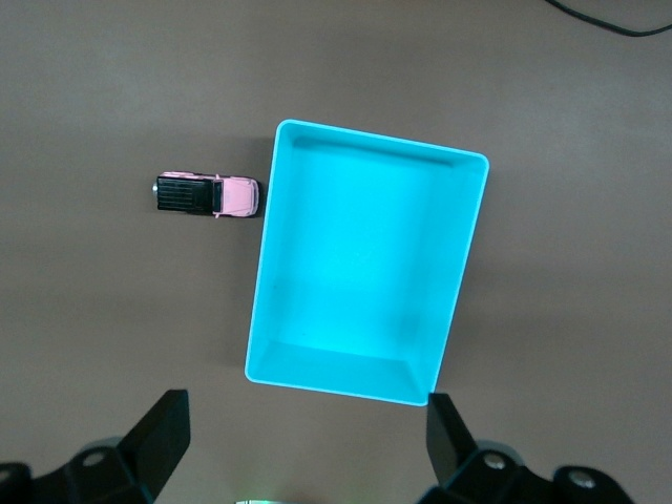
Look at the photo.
**Question:** To center the gripper's aim on the jeep located at 207,195, which vertical direction in the camera picture?
**Answer:** up

**Question:** Is the jeep located at 207,195 located on the left relative to the gripper in this image? (Y/N)
**Answer:** Y

**Question:** Fingertips to the bin located at 261,295: how far in centimeters? Round it.
**Answer:** 35 cm

**Question:** How far in the gripper's pointing direction does the jeep located at 207,195 lie beyond the fingertips in centimeters? Round it.
**Answer:** 36 cm

